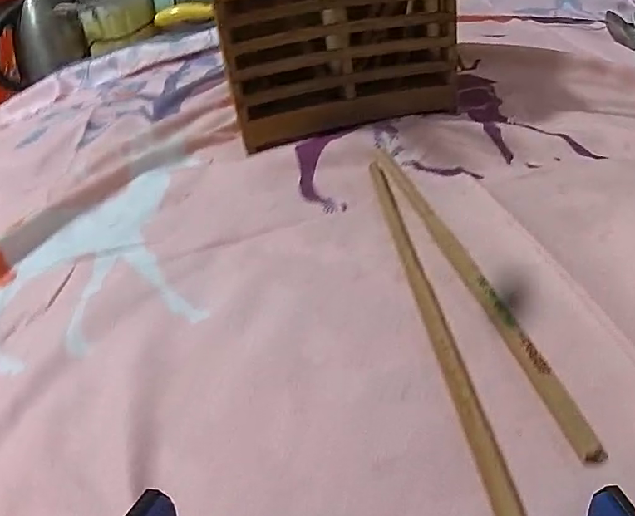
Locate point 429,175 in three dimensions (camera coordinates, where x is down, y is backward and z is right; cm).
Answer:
(-4.4, -25.9, 5.7)

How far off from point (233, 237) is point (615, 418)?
18.1cm

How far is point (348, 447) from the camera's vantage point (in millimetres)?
142

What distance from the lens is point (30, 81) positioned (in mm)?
911

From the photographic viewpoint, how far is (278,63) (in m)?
0.287

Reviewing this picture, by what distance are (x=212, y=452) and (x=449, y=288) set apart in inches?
4.14

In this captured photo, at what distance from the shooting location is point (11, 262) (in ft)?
0.874

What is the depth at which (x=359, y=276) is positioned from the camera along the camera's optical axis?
20.5cm

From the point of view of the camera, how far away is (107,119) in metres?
0.440

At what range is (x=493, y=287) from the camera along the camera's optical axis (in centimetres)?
18.6

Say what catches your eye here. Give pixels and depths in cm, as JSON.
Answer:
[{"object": "pink tablecloth", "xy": [216, 409], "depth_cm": 16.2}, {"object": "brown slatted wooden holder", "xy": [341, 51], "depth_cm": 29.1}]

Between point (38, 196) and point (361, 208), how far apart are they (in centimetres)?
24.1

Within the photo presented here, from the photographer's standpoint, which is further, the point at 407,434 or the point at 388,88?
the point at 388,88

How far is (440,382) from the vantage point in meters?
0.156

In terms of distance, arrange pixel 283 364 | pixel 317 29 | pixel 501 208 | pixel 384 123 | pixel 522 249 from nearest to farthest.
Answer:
pixel 283 364 < pixel 522 249 < pixel 501 208 < pixel 317 29 < pixel 384 123

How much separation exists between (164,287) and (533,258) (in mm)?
157

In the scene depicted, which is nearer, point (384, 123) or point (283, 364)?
point (283, 364)

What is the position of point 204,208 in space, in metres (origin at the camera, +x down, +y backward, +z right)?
(-0.028, -0.268, -0.060)
